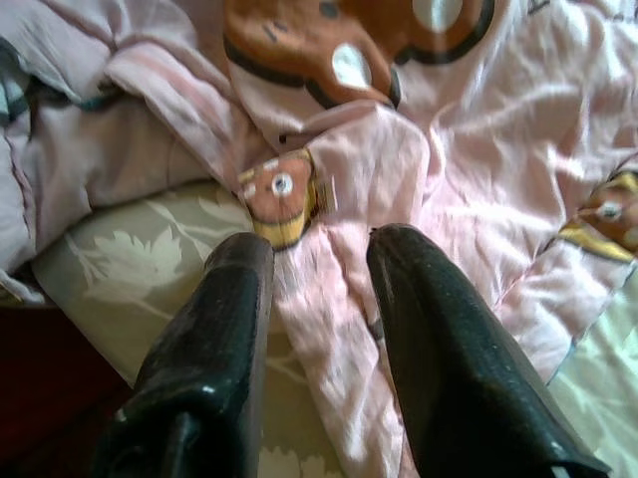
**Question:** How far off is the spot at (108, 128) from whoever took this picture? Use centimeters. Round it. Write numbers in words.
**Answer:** twenty-eight centimetres

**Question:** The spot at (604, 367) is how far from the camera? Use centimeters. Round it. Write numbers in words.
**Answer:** twenty-two centimetres

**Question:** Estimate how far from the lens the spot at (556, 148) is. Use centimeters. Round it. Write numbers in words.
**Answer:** twenty-seven centimetres

